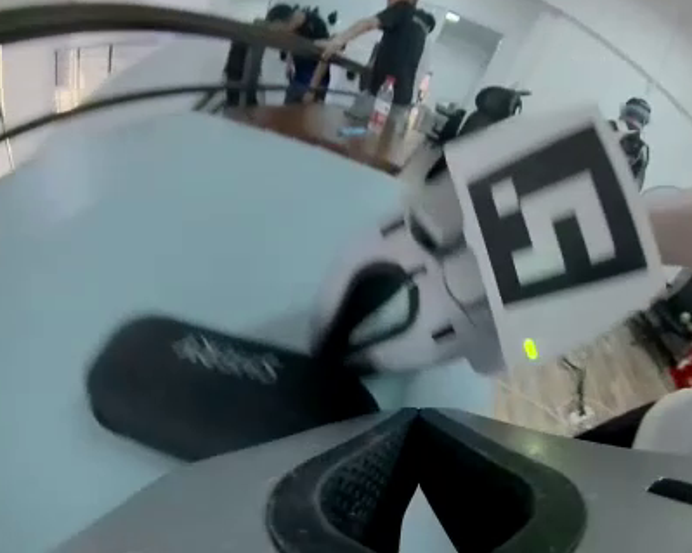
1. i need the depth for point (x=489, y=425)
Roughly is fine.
8 centimetres.
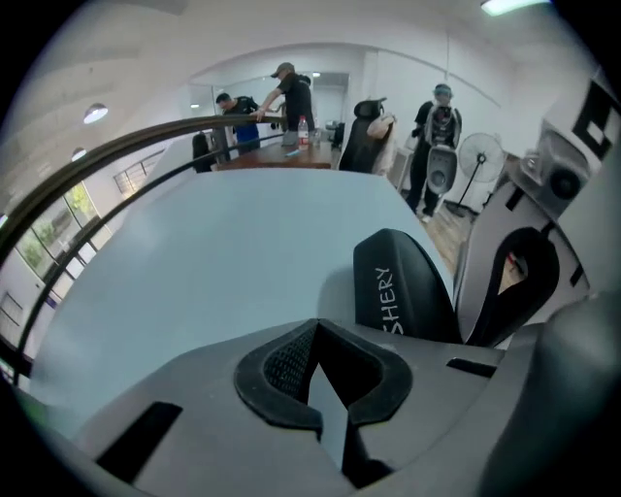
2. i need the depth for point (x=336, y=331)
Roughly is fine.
9 centimetres.
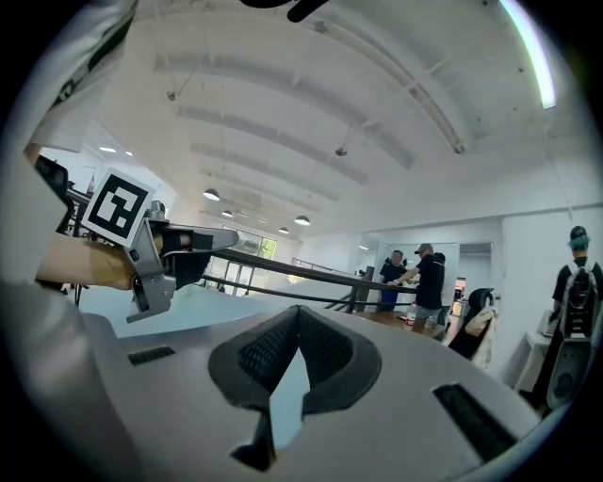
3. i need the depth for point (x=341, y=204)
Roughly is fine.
511 centimetres.
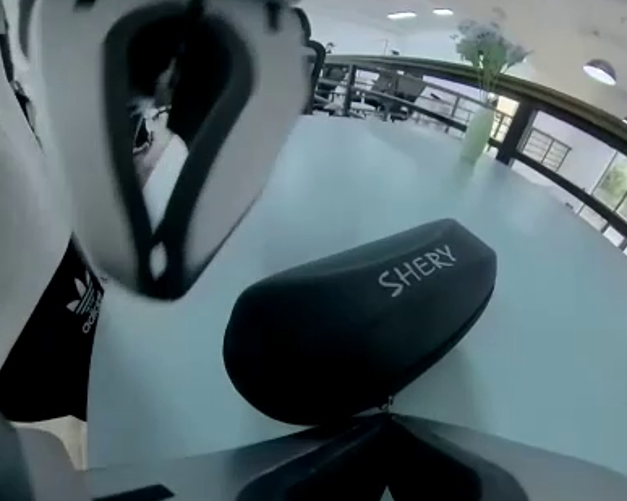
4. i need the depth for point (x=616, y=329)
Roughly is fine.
12 centimetres.
